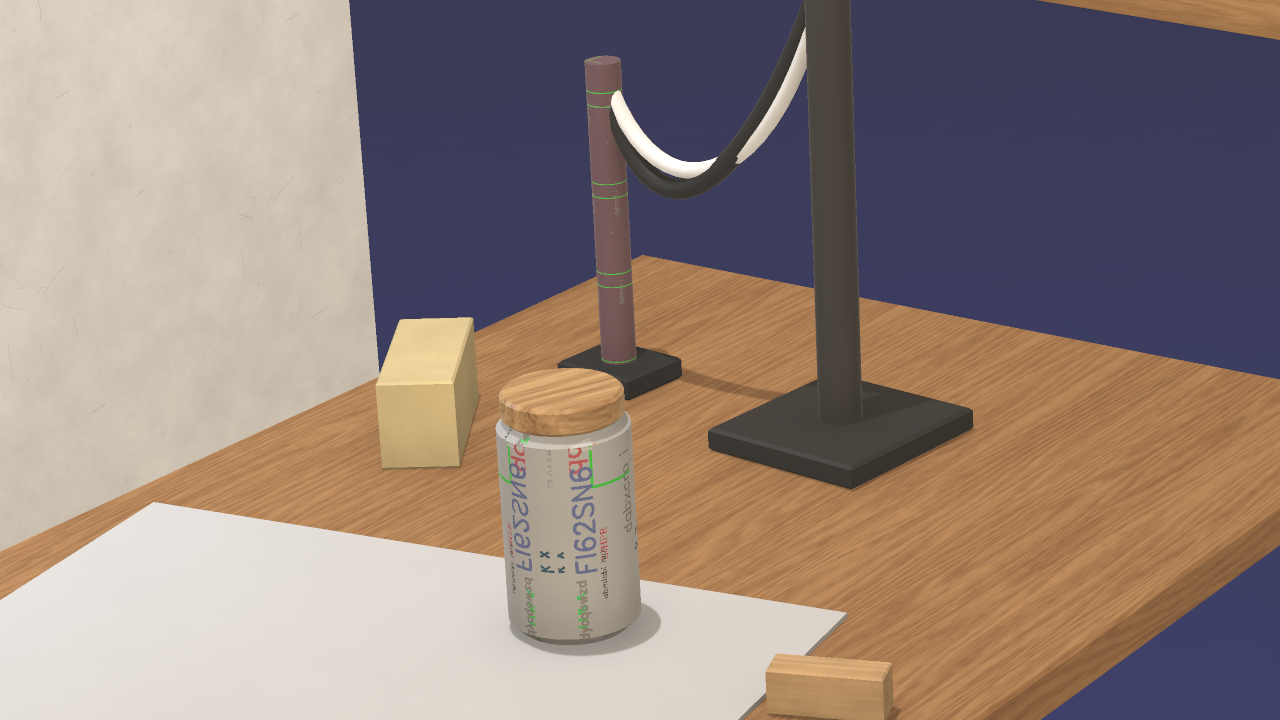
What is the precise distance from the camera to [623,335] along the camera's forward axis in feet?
7.092

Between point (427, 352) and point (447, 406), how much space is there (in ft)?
0.186

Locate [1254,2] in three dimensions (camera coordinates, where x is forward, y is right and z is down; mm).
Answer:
(5365, 968, -563)

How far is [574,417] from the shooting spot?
175.7 centimetres

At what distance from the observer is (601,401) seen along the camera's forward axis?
1.765 m

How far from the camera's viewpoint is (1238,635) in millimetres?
3318

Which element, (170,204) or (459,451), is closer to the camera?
(459,451)

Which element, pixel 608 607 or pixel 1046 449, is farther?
pixel 1046 449

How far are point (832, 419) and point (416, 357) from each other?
0.842 feet

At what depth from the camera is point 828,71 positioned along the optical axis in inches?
77.70

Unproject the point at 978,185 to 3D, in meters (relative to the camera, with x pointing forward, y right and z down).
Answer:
(4.721, 0.469, -0.242)

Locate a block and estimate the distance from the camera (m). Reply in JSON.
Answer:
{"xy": [829, 688], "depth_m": 1.706}

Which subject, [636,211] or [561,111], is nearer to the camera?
[636,211]

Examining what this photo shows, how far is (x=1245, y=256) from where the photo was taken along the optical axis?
172.47 inches

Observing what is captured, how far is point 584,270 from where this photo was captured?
14.633ft

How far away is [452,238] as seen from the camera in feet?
15.142

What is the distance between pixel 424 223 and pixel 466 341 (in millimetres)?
2590

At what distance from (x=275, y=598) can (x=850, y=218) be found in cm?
41.0
